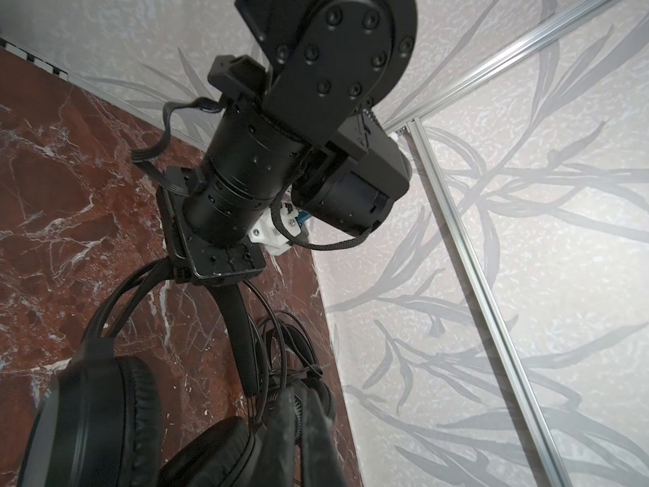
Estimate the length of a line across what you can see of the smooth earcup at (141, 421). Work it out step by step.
True size ≈ 1.8 cm
Endpoints: (125, 422), (160, 421)
Apparent size = √((160 - 125)² + (422 - 421)²) = 35 px
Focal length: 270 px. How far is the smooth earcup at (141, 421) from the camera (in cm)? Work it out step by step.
Depth = focal length · true size / apparent size = 270 · 1.8 / 35 = 13.9 cm
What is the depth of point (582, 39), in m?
0.57
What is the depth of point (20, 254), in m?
0.31
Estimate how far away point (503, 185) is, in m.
0.62
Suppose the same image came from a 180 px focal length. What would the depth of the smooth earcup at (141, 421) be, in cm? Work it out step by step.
Depth = focal length · true size / apparent size = 180 · 1.8 / 35 = 9.3 cm
